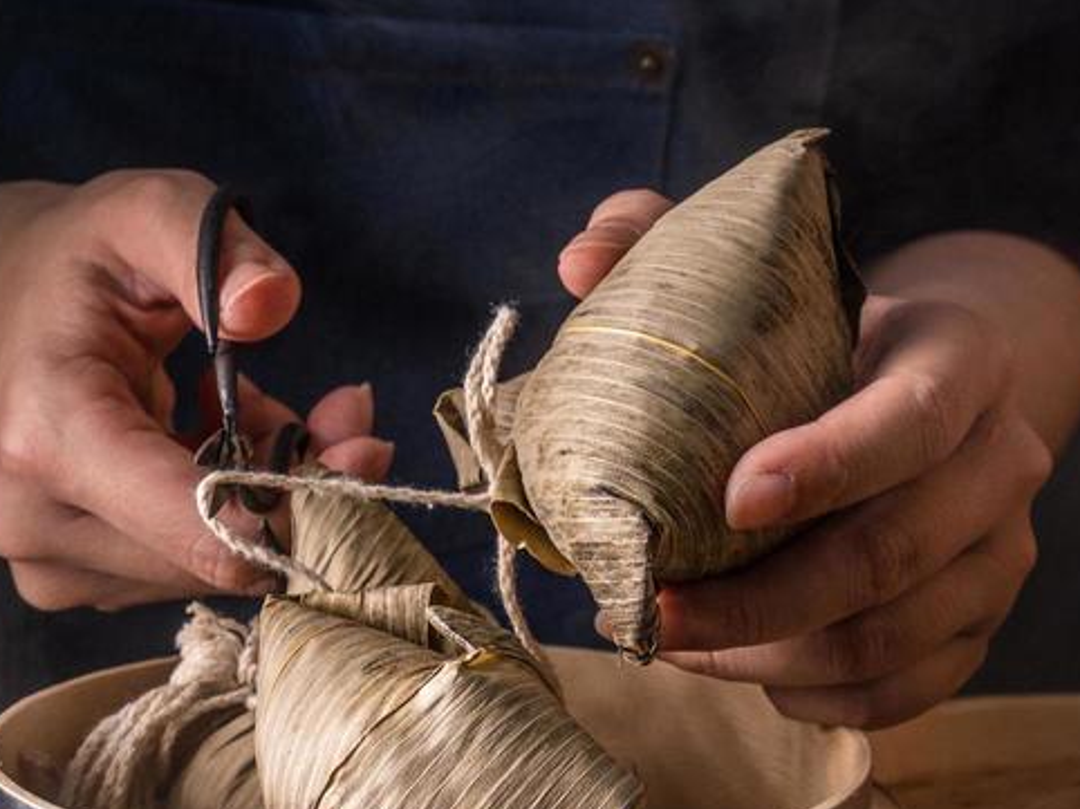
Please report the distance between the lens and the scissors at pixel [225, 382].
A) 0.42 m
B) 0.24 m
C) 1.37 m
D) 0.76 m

D

